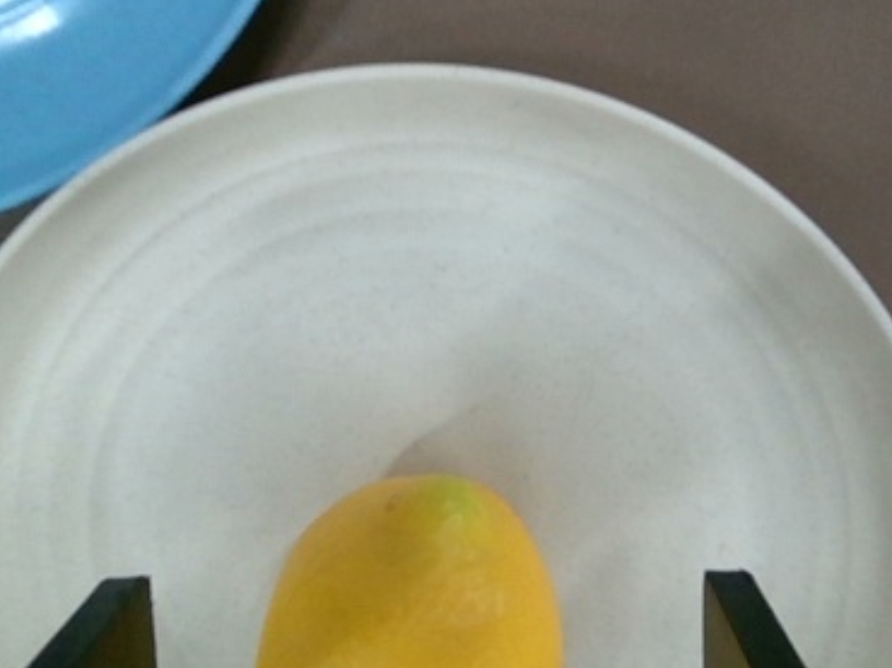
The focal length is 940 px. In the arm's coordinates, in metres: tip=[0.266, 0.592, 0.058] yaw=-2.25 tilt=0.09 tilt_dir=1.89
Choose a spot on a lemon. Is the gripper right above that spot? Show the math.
Lemon: pixel (413, 645)
Spot straight below the gripper: (431, 578)
Gap right in the picture ~ -0.004 m
Gap up in the picture ~ -0.010 m
Picture right, in the arm's axes = (cos(yaw), sin(yaw)) = (cos(-2.25), sin(-2.25)) = (-0.628, -0.778)
Picture up, in the arm's axes = (-sin(yaw), cos(yaw)) = (0.778, -0.628)
Move = gap right * picture right + gap up * picture up = -0.004 * (-0.628, -0.778) + (-0.010) * (0.778, -0.628) = (-0.005, 0.009) m
New position = tip + move = (0.266, 0.592) + (-0.005, 0.009) = (0.261, 0.601) m
Distance to move = sqrt((-0.005)**2 + 0.009**2) = 0.010 m
Lined up (within 0.02 m)? 0.010 < 0.02, so yes
